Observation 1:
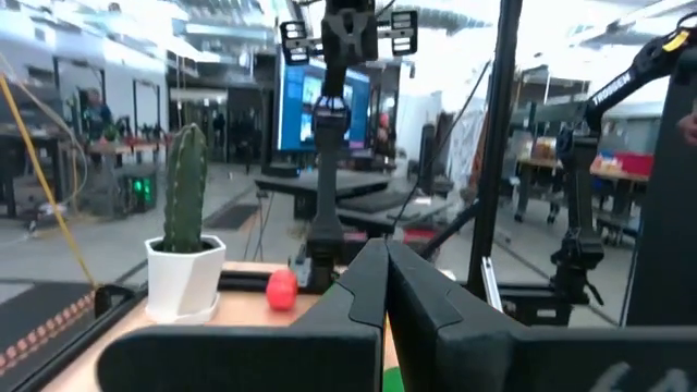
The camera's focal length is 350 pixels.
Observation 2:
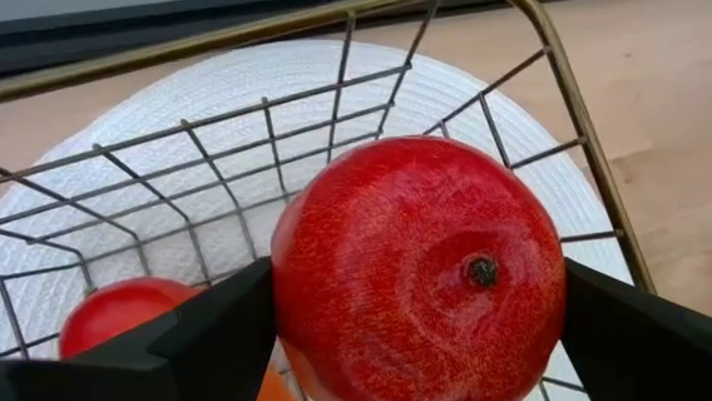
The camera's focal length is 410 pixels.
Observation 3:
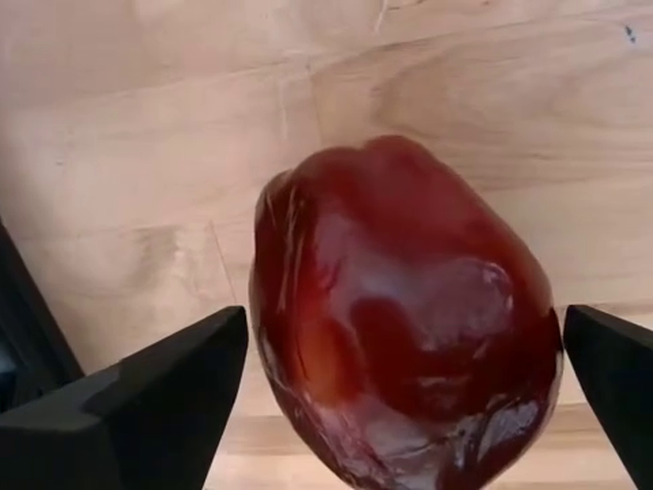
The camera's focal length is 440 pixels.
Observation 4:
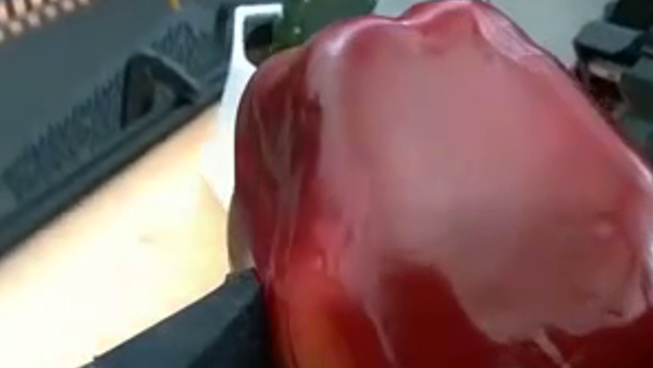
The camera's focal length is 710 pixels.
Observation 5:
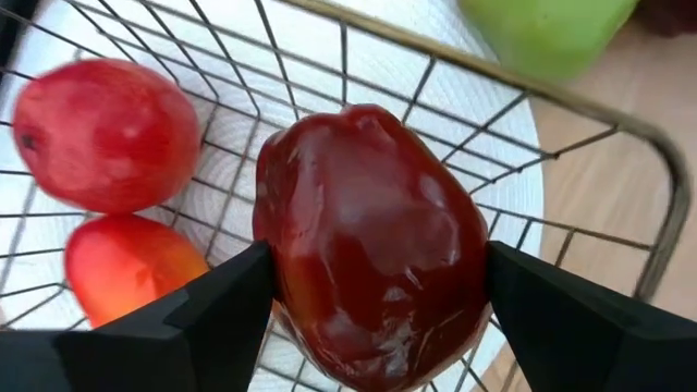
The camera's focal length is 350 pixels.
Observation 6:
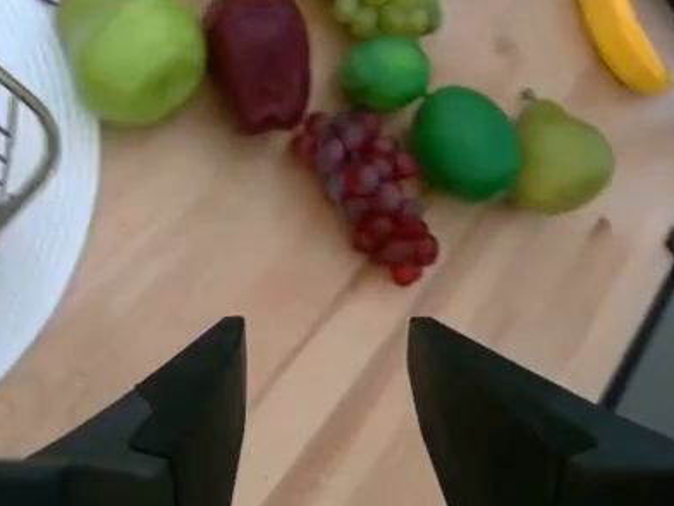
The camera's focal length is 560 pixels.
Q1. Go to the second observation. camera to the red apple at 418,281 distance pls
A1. Around 0.08 m.

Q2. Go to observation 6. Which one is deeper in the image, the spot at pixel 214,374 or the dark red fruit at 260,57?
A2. The dark red fruit at 260,57 sits farther back.

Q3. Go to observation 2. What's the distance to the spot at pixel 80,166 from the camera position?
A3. I'd say 0.20 m.

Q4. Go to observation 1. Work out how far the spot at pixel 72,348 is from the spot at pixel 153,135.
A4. Somewhere around 5.10 m.

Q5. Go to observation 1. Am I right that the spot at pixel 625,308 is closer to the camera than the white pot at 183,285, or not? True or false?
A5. False.

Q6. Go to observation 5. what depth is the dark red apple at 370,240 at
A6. The depth is 0.08 m.

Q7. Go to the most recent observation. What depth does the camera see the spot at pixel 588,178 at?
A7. The depth is 0.41 m.

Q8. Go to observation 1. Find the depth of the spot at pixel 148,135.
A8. Approximately 4.85 m.

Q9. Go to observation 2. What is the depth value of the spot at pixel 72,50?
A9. Looks like 0.19 m.

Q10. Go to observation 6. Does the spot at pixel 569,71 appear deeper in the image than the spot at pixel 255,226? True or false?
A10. True.

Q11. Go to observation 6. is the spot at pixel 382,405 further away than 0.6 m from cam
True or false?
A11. False.

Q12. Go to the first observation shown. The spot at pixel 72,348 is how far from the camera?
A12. Estimated at 0.52 m.

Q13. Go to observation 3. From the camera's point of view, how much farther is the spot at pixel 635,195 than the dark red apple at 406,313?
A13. by 0.04 m

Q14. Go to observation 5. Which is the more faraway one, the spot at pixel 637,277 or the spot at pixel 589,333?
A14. The spot at pixel 637,277 is more distant.

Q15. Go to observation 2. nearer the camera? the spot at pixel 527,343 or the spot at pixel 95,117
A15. I'd say the spot at pixel 527,343.

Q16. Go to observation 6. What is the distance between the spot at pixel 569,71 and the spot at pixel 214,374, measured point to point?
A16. I get 0.52 m.

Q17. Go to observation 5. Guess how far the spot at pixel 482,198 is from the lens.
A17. It's 0.22 m away.

